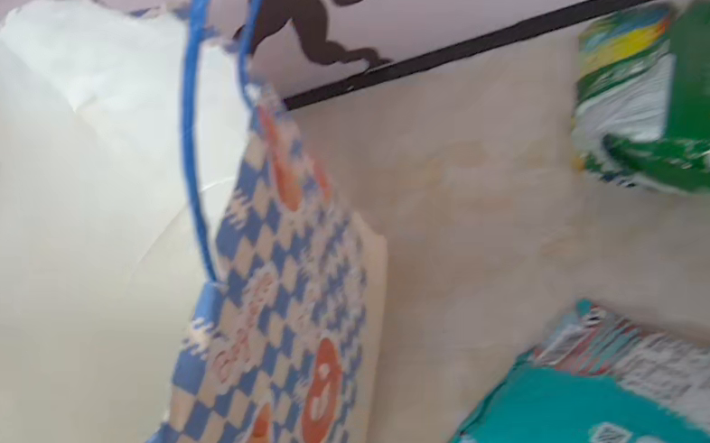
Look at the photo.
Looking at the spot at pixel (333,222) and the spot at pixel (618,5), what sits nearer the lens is the spot at pixel (333,222).
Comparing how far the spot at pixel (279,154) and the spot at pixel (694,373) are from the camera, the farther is the spot at pixel (694,373).
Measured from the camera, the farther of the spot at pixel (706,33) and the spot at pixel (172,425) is the spot at pixel (706,33).
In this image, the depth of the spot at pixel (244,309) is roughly 220 millimetres.
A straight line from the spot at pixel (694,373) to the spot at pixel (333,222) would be 194 millimetres long.
